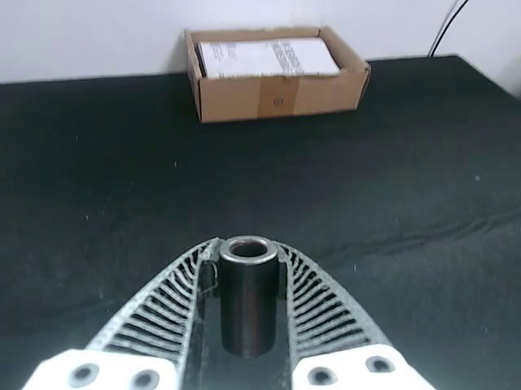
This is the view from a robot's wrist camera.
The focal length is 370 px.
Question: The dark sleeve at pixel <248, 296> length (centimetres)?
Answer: Roughly 4 cm.

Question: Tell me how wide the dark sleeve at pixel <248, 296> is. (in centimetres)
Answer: Roughly 2 cm.

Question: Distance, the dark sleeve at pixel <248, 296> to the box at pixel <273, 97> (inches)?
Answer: Roughly 12 in.

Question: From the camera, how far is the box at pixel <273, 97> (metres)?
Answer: Roughly 0.38 m.

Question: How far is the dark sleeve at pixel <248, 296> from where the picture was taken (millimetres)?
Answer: Roughly 116 mm.

